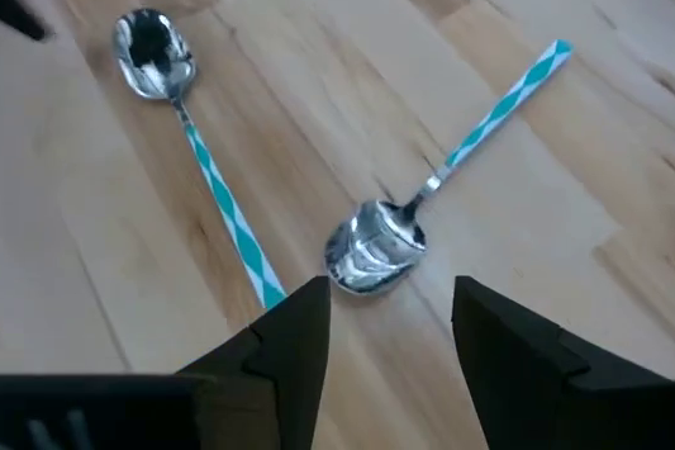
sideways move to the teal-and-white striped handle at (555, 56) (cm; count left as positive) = -9.2
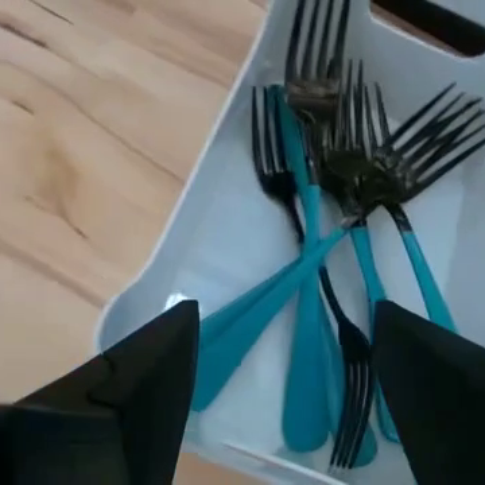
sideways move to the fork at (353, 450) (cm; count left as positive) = -3.2
